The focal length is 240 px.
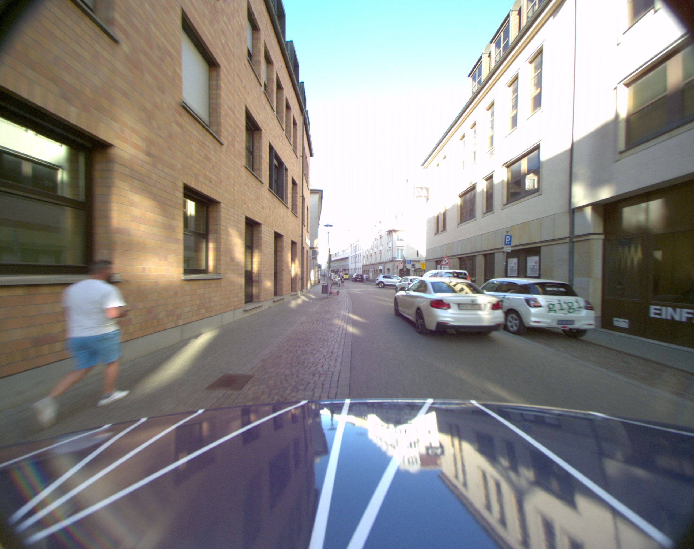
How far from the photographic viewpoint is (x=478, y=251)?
1463 centimetres

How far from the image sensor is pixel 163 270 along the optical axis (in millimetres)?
4841

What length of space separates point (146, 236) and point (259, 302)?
18.4ft

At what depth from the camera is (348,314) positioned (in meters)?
10.0

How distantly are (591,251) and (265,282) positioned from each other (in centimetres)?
1179

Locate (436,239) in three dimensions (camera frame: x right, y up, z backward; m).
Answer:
(7.64, 3.25, -21.11)

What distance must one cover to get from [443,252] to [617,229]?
12.2 metres

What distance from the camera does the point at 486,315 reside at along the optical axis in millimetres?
4829

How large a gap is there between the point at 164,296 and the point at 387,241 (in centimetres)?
3501

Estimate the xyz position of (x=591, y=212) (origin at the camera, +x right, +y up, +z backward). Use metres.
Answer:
(7.99, 2.12, -8.02)

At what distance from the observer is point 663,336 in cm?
638

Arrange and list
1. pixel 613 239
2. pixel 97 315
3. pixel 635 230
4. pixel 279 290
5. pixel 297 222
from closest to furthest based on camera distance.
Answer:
1. pixel 97 315
2. pixel 635 230
3. pixel 613 239
4. pixel 279 290
5. pixel 297 222

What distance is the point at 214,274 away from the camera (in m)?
6.76

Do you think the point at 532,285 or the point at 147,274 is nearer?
the point at 147,274

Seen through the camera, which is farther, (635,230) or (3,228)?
(635,230)

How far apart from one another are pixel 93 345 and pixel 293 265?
1321 centimetres

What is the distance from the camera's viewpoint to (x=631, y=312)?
7.17 m

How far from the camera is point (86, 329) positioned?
258 cm

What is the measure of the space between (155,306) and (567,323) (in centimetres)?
889

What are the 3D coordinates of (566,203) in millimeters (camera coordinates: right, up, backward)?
(8002, 2700, -8932)

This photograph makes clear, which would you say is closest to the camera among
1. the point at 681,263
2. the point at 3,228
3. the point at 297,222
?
the point at 3,228

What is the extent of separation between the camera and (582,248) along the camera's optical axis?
8.33m
